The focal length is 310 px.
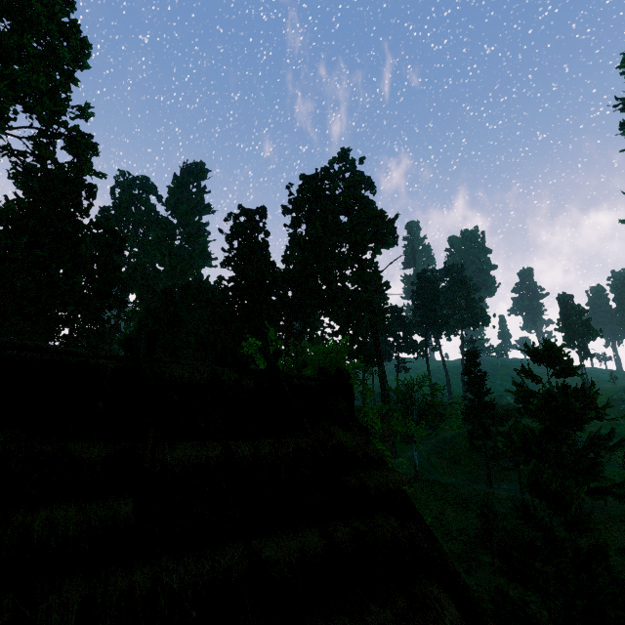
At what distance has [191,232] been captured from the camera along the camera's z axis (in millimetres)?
73625

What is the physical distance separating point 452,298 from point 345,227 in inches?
1660

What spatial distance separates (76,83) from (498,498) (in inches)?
2455

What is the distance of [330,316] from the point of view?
136 ft

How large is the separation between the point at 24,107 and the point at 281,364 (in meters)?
37.1

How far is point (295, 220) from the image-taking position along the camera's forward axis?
4247 cm

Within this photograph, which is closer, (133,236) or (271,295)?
(271,295)

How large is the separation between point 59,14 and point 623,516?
70811 mm

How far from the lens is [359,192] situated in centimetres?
5522

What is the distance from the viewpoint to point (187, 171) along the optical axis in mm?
79875

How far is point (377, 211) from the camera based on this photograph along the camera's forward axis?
1839 inches

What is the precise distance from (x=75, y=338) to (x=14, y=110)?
21451 mm

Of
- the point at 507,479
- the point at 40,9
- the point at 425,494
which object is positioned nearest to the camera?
the point at 425,494

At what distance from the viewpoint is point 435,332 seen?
76.0m

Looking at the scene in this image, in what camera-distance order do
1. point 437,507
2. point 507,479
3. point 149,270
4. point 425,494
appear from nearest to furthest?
1. point 437,507
2. point 425,494
3. point 507,479
4. point 149,270

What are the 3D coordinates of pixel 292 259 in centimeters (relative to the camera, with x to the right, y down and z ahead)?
(-338, -898, 5275)

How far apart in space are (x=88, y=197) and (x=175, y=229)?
45.4 meters

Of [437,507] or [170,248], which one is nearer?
[437,507]

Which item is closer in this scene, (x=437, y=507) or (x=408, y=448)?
(x=437, y=507)

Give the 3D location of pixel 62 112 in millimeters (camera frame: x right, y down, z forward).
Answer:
(-22293, -17774, 27812)

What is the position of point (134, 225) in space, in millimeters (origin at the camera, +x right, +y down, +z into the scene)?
(-41811, -20505, 73312)

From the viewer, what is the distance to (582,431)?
2034 cm

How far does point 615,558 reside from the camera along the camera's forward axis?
808 inches
